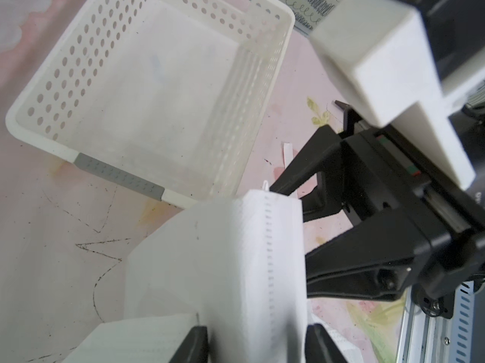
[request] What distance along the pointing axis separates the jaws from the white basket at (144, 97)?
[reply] Around 30cm.
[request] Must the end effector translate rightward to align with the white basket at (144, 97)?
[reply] No.
